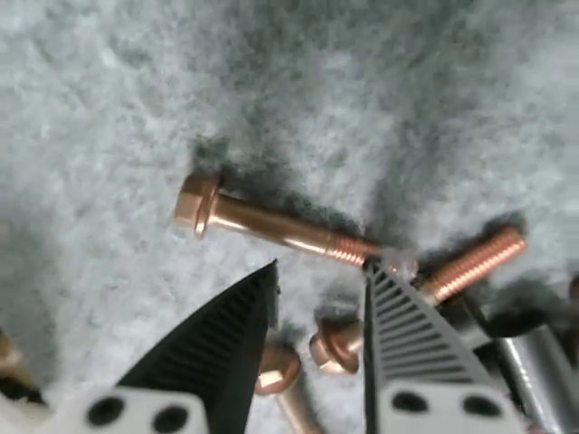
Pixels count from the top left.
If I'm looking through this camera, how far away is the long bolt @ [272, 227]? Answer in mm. The depth is 120 millimeters.
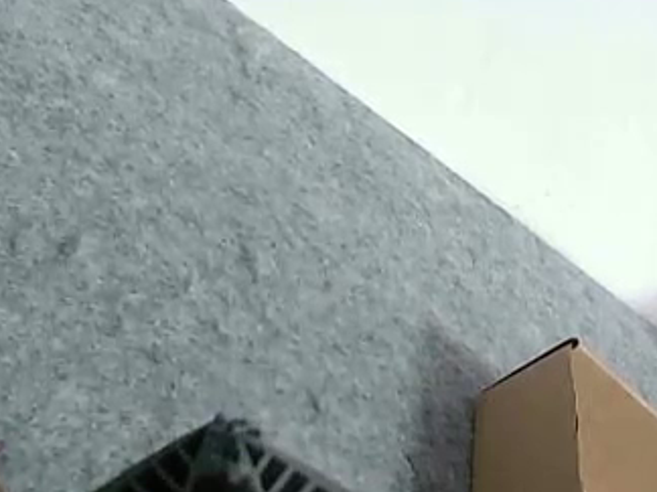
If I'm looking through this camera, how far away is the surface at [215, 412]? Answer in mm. The depth is 268 millimeters.
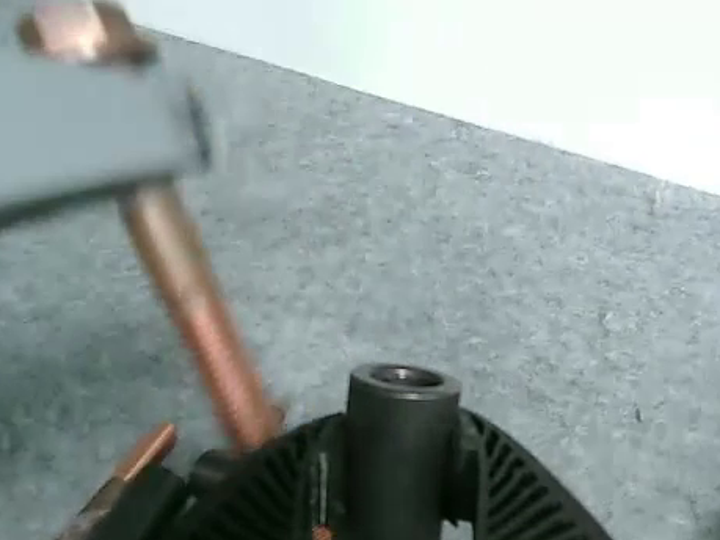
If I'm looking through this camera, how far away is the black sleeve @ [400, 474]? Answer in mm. The depth is 115 millimeters.
